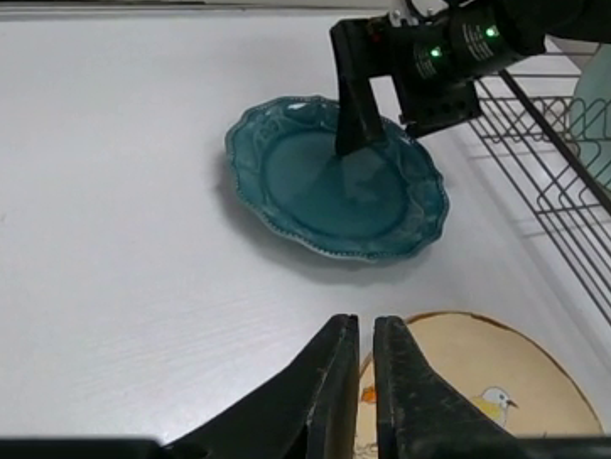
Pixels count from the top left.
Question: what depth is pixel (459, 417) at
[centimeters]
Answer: 8.3 cm

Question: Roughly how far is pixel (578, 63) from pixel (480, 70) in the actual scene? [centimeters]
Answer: 49.9 cm

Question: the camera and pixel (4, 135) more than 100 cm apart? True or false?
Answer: false

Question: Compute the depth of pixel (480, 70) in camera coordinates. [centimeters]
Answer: 48.4 cm

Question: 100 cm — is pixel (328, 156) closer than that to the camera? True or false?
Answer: true

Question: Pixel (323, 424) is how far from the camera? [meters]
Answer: 0.093 m

